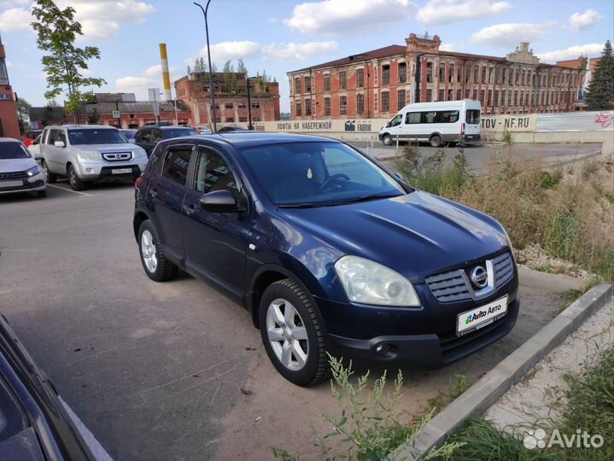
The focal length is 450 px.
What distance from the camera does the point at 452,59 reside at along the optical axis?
60.2m

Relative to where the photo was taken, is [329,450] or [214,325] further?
[214,325]

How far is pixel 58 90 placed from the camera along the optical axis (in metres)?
23.5

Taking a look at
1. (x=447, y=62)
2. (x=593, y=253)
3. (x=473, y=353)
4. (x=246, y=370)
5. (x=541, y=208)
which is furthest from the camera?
(x=447, y=62)

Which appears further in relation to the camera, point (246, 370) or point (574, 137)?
point (574, 137)

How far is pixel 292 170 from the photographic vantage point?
3.85 m

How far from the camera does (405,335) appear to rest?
2.70m

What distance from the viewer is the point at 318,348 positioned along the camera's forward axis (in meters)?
2.90

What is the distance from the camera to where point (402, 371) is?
11.0 feet

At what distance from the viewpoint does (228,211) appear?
3.49m

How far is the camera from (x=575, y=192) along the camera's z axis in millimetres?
6695

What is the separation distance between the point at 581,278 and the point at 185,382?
13.5 feet

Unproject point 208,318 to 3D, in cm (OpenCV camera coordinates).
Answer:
(-95, 85, 437)

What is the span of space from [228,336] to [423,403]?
1775mm

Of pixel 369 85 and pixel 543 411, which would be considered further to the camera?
pixel 369 85

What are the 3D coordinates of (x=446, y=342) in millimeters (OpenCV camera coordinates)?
(878, 709, 2838)

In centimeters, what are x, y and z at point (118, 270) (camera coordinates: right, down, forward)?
(-247, 52, 589)

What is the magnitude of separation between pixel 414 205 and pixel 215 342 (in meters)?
2.06

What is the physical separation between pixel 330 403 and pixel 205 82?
79.0 m

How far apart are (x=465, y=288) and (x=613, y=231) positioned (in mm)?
3720

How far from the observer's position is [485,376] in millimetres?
2965

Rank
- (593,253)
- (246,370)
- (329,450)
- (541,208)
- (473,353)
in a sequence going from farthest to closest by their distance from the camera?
1. (541,208)
2. (593,253)
3. (246,370)
4. (473,353)
5. (329,450)

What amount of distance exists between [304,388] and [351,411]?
15.8 inches
